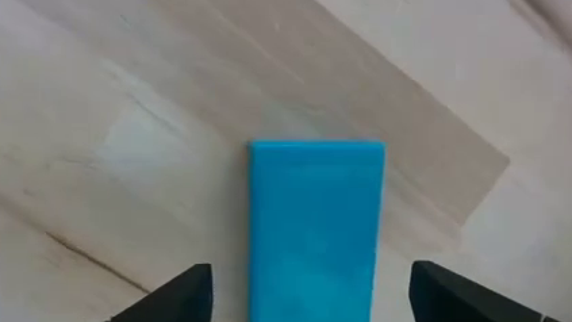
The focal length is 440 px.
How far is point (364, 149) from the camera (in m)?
0.117
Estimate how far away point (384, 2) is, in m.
0.123
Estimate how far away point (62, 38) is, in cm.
11.4
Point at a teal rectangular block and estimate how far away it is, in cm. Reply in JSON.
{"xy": [315, 248], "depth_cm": 12.2}
